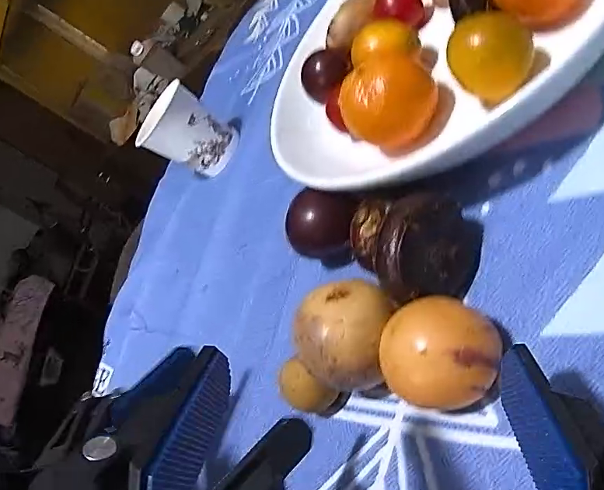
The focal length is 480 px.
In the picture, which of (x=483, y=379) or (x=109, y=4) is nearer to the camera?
(x=483, y=379)

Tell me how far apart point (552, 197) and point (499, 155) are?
37 millimetres

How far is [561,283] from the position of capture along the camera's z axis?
0.472 feet

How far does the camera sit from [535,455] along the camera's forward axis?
8.4 cm

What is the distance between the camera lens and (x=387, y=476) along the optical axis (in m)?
0.17

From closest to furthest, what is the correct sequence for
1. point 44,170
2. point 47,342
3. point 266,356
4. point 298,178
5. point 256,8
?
point 298,178 < point 266,356 < point 256,8 < point 47,342 < point 44,170

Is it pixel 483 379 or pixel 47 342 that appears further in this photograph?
pixel 47 342

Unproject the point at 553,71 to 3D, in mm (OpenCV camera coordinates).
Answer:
(82, -58, 135)

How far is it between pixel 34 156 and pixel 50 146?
360 millimetres

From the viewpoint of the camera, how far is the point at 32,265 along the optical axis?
3966mm

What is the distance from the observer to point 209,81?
0.66 m

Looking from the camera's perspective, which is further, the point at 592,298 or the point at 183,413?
the point at 592,298

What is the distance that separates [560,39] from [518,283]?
4.42 inches

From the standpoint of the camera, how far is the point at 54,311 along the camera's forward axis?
10.212ft

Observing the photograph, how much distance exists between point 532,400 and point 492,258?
9.1 cm

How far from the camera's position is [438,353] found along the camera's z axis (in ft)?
0.45

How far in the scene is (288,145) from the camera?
0.915 ft

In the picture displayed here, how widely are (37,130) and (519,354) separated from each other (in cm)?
444.1

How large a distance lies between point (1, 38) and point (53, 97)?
15.52 inches

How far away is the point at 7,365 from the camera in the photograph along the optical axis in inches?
111.20

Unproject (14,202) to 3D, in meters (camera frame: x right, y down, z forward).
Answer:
(-2.857, -0.389, 4.099)

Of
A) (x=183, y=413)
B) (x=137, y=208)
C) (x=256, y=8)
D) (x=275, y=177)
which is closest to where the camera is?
(x=183, y=413)

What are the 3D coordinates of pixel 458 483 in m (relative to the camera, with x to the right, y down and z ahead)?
(0.050, 0.082, 0.142)
